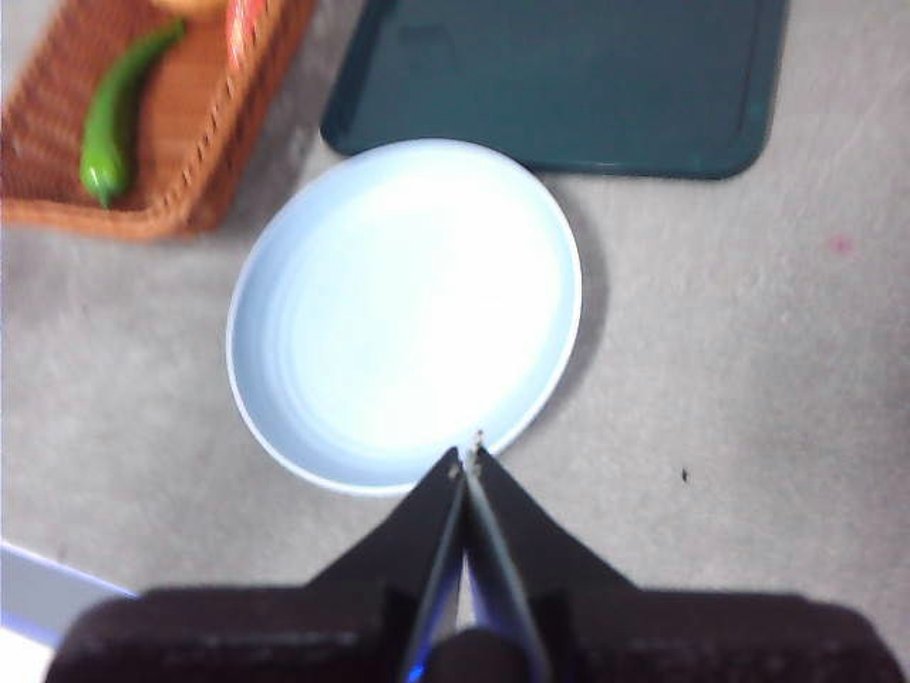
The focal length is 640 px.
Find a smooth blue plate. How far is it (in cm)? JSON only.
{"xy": [400, 315], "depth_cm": 36.2}
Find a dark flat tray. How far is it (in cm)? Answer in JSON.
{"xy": [569, 78], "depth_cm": 37.7}
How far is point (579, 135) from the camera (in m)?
0.362
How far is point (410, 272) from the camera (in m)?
0.370
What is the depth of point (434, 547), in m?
0.089
